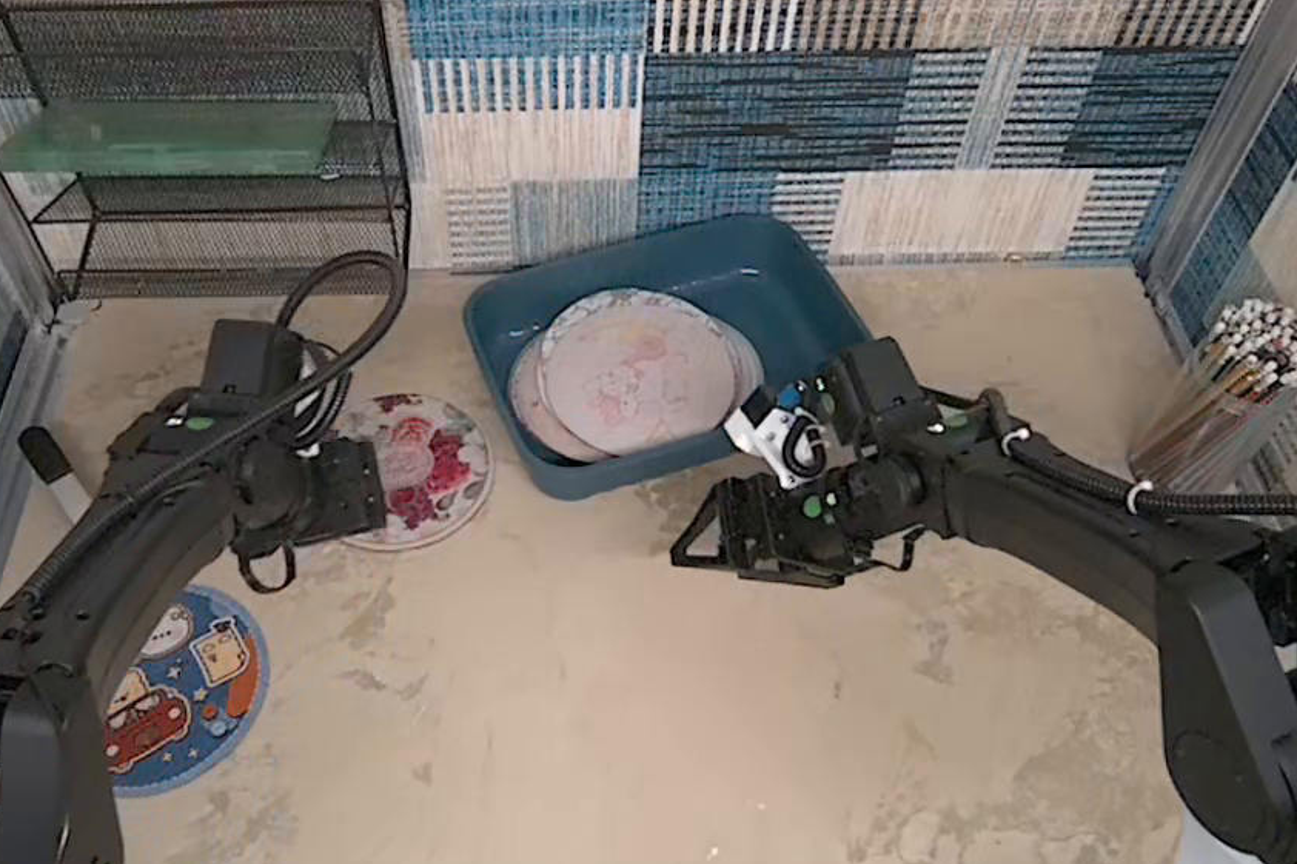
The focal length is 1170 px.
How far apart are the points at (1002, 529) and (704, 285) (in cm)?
59.8
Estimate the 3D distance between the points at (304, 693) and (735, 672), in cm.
35.0
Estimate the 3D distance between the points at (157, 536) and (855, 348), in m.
0.460
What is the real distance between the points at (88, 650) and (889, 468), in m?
0.464
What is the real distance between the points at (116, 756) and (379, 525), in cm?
29.8
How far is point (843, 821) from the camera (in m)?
0.879
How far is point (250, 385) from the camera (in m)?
0.721
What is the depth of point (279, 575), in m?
1.013
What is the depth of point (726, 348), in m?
1.131
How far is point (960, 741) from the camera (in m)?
0.923
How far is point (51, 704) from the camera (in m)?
0.462
